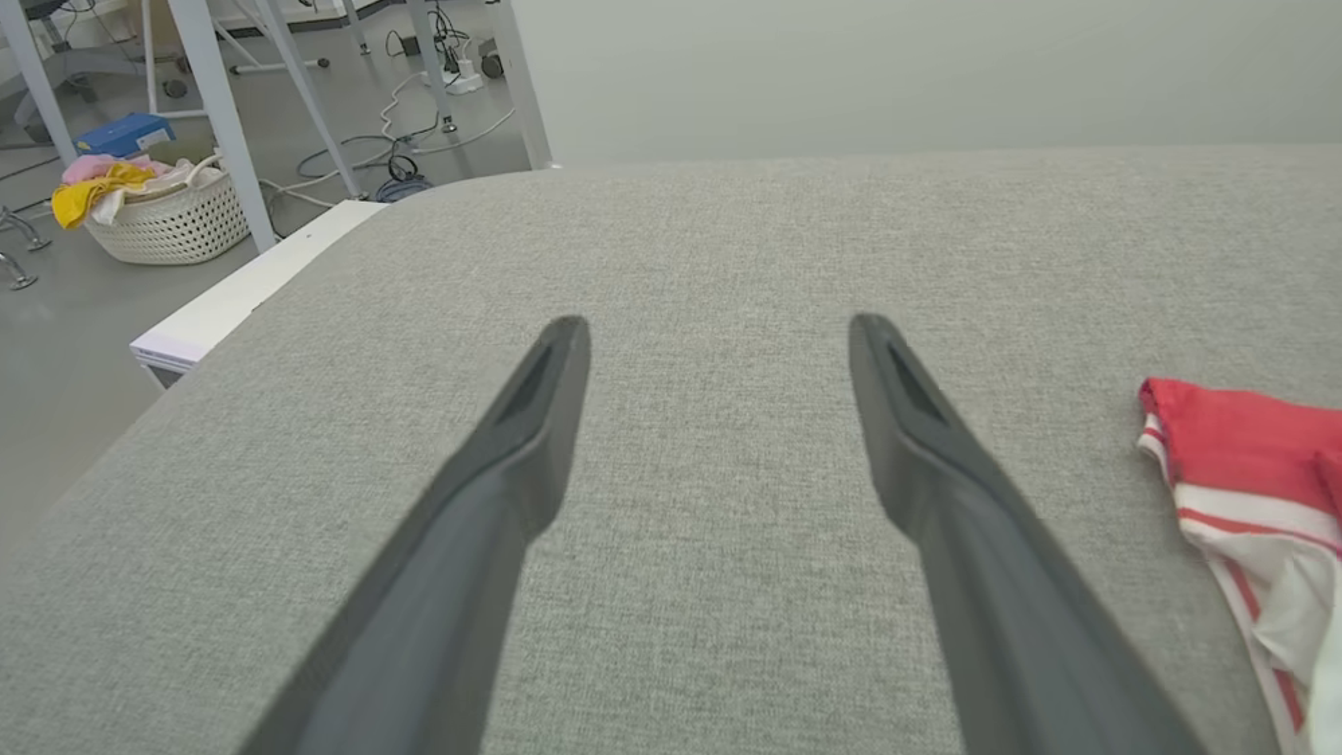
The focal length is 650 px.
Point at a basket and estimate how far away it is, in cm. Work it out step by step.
Pixel: (182, 225)
Opposite edges: (153, 193), (187, 263)
Span in the image = sqrt((187 - 153)**2 + (263 - 193)**2) = 78 px
Actual span ~ 13.9 cm
Distance from the camera = focal length * actual span / span in the image = 650 * 13.9 / 78 = 115.8 cm
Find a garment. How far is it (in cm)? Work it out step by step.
Pixel: (74, 198)
Opposite edges: (54, 215), (137, 164)
Span in the image = sqrt((137 - 54)**2 + (215 - 164)**2) = 97 px
Actual span ~ 16.6 cm
Distance from the camera = focal length * actual span / span in the image = 650 * 16.6 / 97 = 111.2 cm
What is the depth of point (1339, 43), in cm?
52.6
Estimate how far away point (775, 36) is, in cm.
62.1
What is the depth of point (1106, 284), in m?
0.274
